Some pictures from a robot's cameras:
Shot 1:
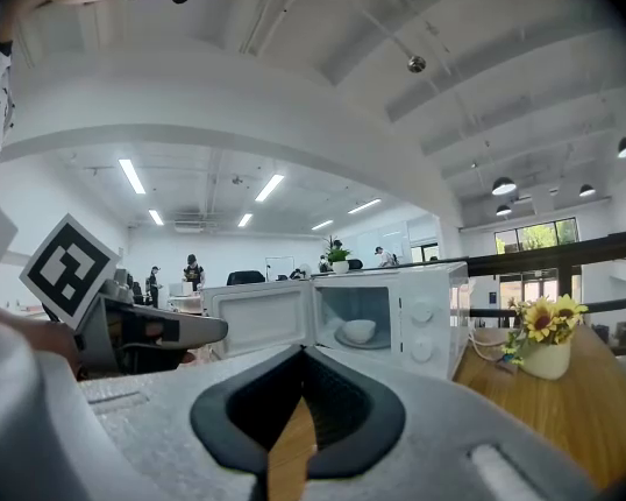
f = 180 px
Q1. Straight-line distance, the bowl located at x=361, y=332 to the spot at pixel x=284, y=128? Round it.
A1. 1.8 meters.

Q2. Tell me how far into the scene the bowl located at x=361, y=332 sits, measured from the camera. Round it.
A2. 0.5 meters.

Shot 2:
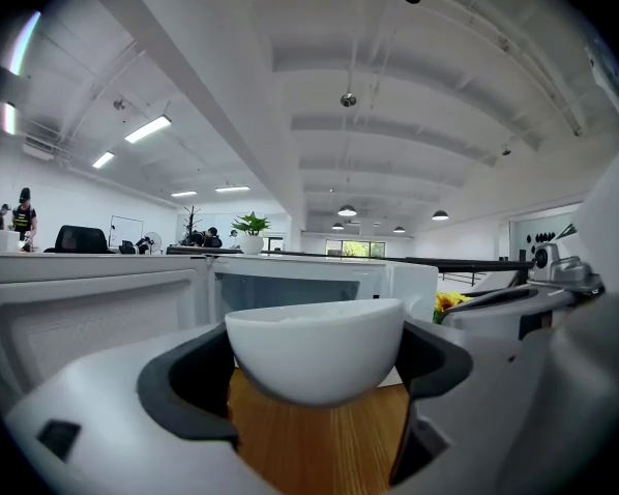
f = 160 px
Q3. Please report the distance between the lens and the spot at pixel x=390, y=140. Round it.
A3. 2.9 meters.

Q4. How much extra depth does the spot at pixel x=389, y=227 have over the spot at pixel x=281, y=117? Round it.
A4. 3.6 meters.

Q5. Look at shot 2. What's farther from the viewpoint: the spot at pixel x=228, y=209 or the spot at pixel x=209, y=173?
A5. The spot at pixel x=228, y=209.

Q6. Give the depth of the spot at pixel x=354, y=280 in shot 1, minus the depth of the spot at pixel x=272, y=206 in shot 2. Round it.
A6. -4.5 meters.

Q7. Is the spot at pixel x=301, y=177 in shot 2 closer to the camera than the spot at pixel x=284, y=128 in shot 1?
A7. No.

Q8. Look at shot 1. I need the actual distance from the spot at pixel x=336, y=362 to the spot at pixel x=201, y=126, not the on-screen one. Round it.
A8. 1.6 meters.

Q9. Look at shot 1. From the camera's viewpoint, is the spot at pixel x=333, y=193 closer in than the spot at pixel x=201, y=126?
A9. No.

